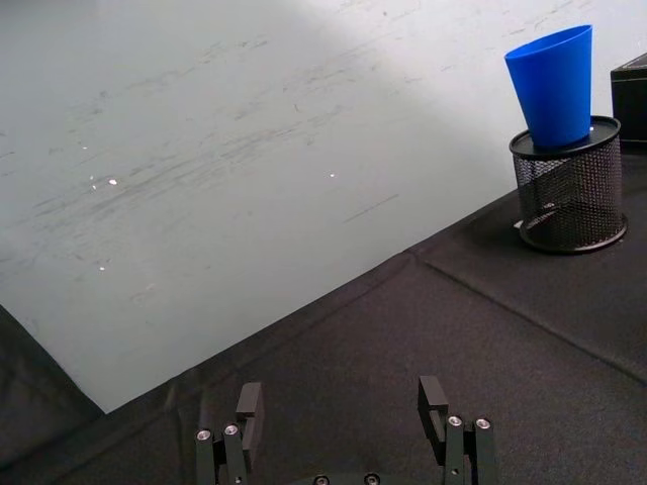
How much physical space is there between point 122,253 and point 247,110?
0.988ft

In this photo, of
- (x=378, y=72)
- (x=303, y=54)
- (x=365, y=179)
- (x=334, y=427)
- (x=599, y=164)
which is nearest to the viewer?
(x=334, y=427)

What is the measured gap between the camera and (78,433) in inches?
15.45

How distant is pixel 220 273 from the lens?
27.26 inches

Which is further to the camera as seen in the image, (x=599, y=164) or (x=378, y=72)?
(x=378, y=72)

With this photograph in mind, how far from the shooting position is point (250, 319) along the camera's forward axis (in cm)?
73.7

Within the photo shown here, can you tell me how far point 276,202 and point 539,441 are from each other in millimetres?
531

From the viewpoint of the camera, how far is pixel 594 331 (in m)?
0.28

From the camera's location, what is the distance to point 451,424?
146mm

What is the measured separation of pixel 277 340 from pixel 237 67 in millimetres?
419

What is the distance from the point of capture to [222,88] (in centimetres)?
60.3

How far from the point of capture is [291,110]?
0.64 m

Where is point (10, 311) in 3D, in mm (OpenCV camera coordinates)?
(-486, 116, 610)

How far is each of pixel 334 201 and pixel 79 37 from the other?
0.44m

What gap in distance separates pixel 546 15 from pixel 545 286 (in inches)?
25.27

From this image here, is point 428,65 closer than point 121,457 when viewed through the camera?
No

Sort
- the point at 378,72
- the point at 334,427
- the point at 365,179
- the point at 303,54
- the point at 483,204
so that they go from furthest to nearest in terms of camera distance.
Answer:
the point at 483,204
the point at 365,179
the point at 378,72
the point at 303,54
the point at 334,427

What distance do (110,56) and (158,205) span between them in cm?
22.0

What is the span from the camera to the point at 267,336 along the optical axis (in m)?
0.42

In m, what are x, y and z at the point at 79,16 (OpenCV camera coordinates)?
(-0.327, -0.293, 0.525)

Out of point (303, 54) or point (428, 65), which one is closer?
point (303, 54)

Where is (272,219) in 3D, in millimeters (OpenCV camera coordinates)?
(-91, -29, 690)

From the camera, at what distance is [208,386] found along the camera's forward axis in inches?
15.11
